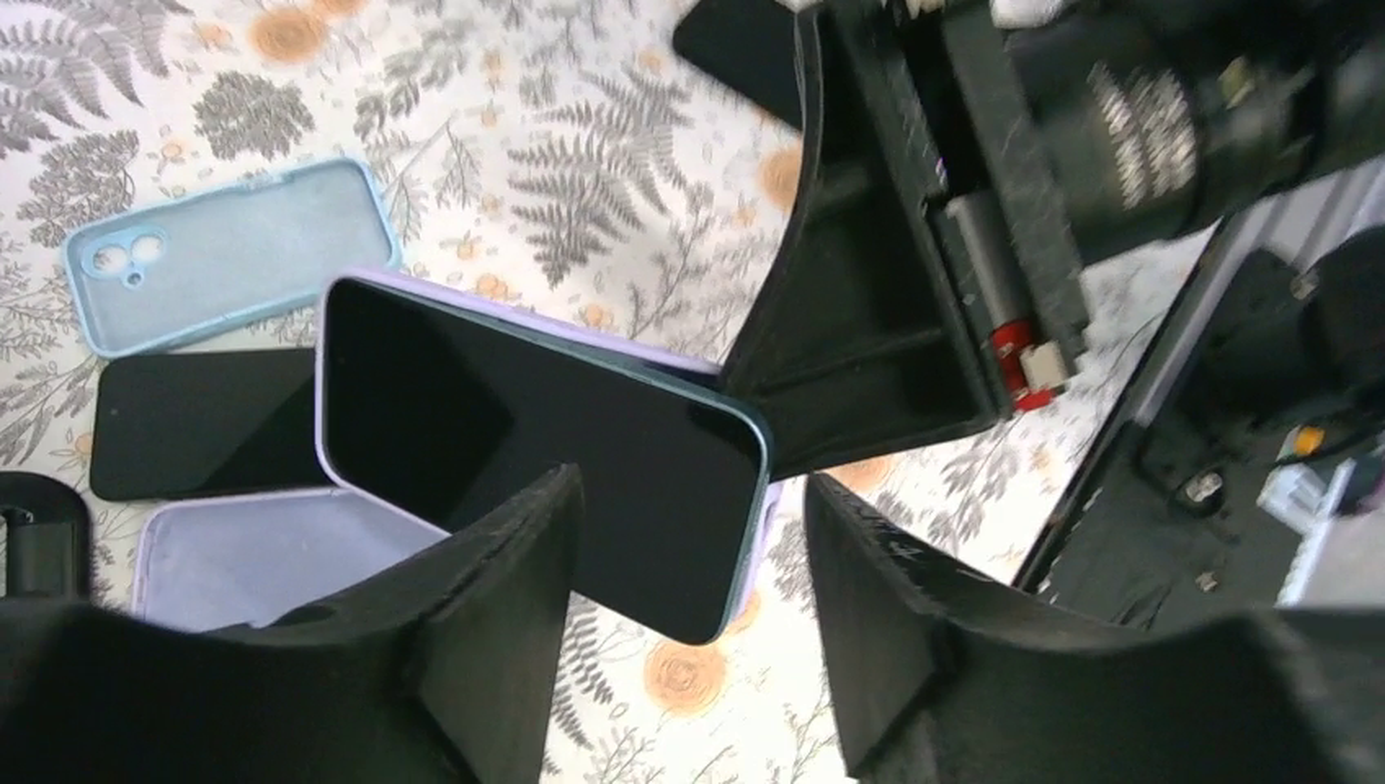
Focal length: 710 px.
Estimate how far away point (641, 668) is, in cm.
34.0
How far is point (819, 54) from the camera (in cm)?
14.6
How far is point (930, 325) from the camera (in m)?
0.16
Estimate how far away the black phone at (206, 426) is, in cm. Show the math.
Physical size ~ 7.1 cm
Opposite edges: (203, 353), (210, 495)
Size in the image = sqrt((210 - 203)**2 + (495 - 353)**2) = 142 px
Distance from the camera = focal length * physical size / size in the image = 710 * 7.1 / 142 = 35.5 cm
